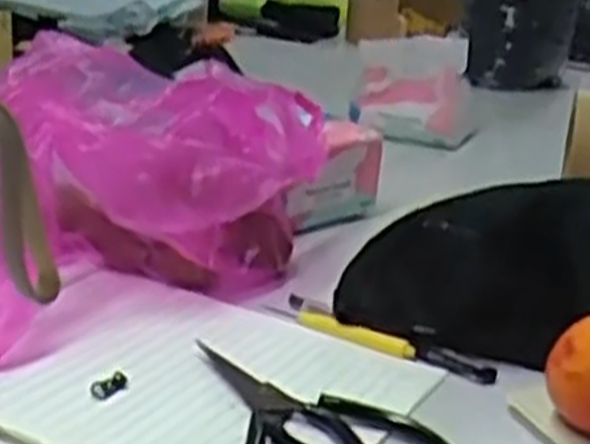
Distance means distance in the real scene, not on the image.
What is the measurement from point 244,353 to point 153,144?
13.9cm

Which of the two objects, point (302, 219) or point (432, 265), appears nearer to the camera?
point (432, 265)

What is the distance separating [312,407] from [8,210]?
0.212 m

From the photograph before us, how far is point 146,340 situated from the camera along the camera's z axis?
0.588m

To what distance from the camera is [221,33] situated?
5.301 ft

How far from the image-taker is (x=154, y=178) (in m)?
0.612

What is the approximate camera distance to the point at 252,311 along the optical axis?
0.629 metres

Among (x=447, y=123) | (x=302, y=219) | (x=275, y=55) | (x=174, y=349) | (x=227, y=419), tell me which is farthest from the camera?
(x=275, y=55)

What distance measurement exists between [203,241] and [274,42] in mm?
1086

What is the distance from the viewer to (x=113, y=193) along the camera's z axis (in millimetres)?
586

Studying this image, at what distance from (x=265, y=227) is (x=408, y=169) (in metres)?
0.437

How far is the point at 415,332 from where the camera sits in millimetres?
597

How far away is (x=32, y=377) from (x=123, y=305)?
111mm

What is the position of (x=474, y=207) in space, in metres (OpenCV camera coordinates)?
(0.108, -0.009, 0.620)

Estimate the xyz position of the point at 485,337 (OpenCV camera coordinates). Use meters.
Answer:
(0.110, 0.067, 0.593)

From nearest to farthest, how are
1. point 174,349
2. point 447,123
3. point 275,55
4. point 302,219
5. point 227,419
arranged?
point 227,419 < point 174,349 < point 302,219 < point 447,123 < point 275,55

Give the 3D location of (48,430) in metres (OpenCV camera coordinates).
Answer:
(-0.116, 0.098, 0.488)

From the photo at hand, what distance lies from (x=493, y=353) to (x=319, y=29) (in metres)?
1.254

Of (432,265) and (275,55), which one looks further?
(275,55)

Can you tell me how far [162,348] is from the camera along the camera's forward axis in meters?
0.580

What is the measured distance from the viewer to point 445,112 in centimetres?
106.6

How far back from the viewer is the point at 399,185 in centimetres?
110.4
